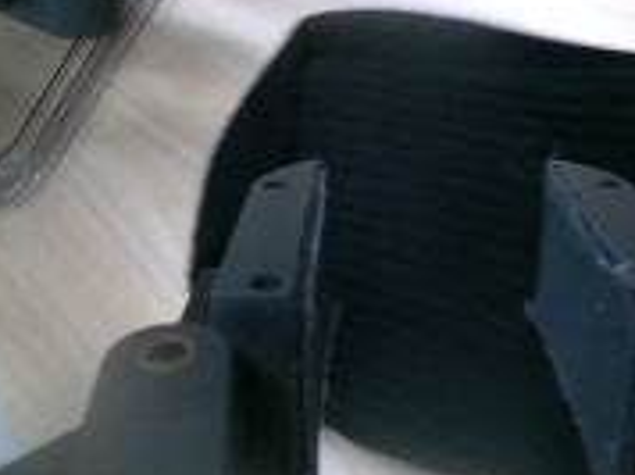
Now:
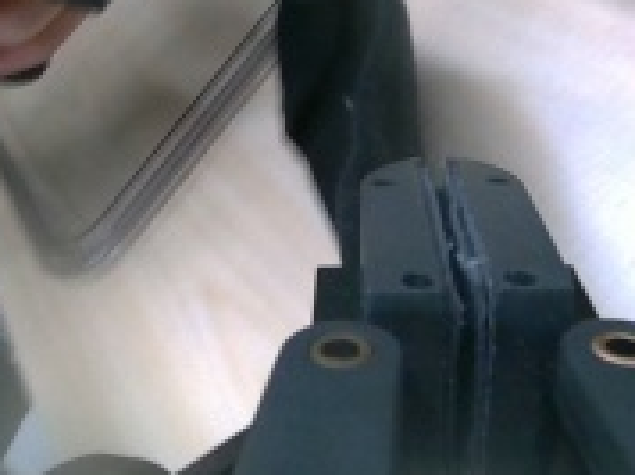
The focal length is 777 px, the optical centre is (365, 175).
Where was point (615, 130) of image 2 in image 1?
out of view
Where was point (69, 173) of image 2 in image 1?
out of view
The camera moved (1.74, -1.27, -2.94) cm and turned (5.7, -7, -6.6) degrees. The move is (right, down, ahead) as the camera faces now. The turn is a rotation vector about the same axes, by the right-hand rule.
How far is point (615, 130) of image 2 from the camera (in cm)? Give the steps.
Same point in image 1: out of view, so can't triangulate
Depth ~ 17.8 cm
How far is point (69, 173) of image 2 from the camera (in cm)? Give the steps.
Same point in image 1: out of view, so can't triangulate
Depth ~ 30.3 cm
